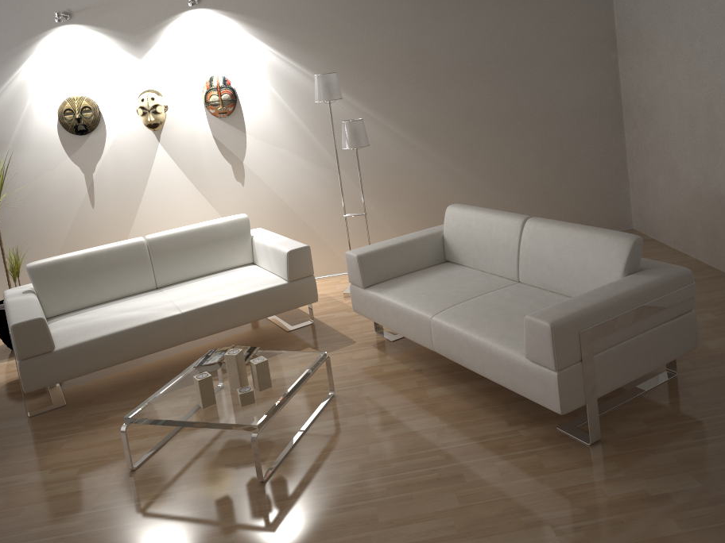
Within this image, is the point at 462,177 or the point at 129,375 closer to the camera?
the point at 129,375

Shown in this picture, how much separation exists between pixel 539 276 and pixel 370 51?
2.58 metres

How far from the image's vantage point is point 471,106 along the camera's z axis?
5.56m

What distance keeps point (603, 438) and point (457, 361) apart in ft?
2.46

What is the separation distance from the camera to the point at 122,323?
165 inches

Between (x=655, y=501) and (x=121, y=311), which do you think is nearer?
(x=655, y=501)

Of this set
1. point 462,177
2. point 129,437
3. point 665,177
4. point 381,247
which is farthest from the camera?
point 462,177

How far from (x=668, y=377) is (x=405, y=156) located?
112 inches

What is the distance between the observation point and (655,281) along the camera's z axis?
3.11 meters

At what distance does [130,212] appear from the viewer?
5.59m

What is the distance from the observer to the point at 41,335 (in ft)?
12.8

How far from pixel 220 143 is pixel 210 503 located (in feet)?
10.3

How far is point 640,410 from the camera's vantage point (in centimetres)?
324

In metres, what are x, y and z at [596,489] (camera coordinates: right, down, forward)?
(0.88, 0.81, 2.78)

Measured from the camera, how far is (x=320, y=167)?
18.4 feet

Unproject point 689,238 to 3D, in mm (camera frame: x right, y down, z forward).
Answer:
(2382, -238, 5051)

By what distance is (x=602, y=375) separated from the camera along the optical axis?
3.01m

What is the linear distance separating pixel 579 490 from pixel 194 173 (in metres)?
3.85

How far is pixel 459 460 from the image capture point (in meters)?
3.09

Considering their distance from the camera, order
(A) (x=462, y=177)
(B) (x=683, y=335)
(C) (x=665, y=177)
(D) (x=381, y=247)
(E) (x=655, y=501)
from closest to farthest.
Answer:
(E) (x=655, y=501), (B) (x=683, y=335), (D) (x=381, y=247), (C) (x=665, y=177), (A) (x=462, y=177)

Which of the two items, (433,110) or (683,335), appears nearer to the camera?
(683,335)

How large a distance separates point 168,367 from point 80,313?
25.4 inches

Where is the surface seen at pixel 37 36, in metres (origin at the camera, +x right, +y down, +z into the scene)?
(-2.49, -1.78, 5.15)
